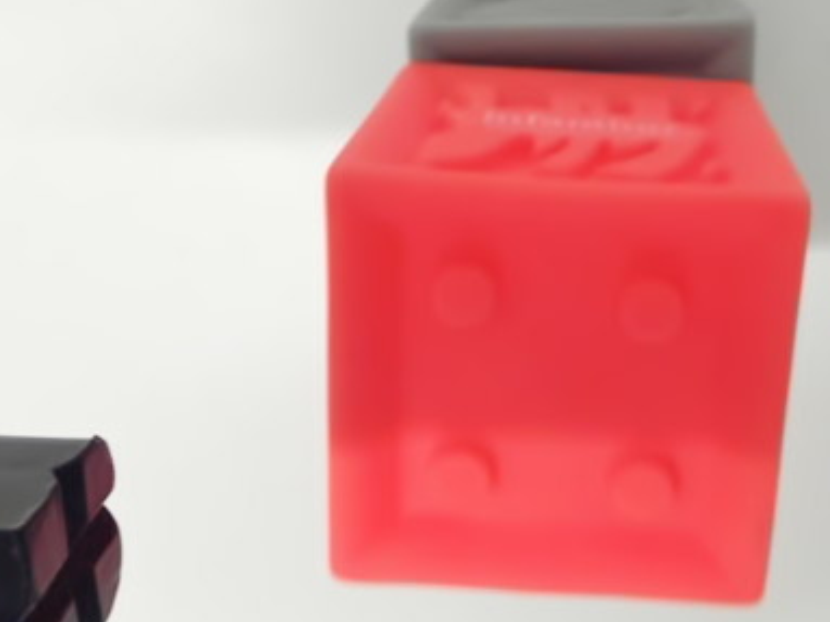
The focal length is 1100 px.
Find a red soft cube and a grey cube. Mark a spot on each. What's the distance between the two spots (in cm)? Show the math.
Red soft cube: at (566, 250), depth ≈ 12.5 cm
Grey cube: at (620, 22), depth ≈ 17.4 cm
Gap across the image ≈ 3.4 cm
Depth gap = 17.4 - 12.5 = 4.9 cm
Distance = √(gap across the image² + depth gap²) = √(3.4² + 4.9²) = 6.0 cm
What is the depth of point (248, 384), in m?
0.25
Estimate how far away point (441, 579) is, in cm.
13.8
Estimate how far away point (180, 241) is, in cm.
23.6
